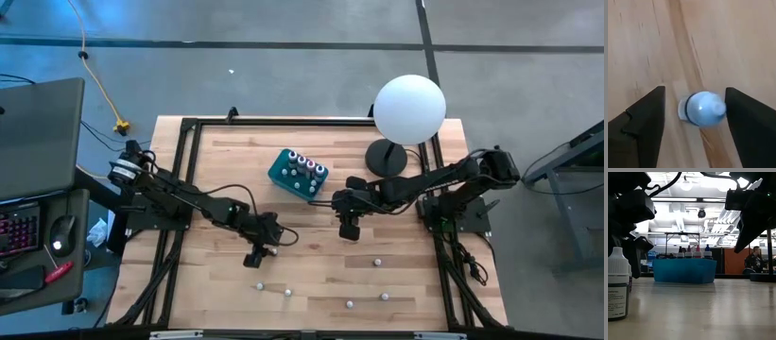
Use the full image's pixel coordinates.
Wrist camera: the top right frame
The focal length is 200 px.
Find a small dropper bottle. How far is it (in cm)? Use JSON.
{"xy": [701, 108], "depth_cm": 9.2}
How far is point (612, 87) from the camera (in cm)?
12.6
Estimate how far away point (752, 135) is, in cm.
7.6
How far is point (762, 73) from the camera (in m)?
0.15
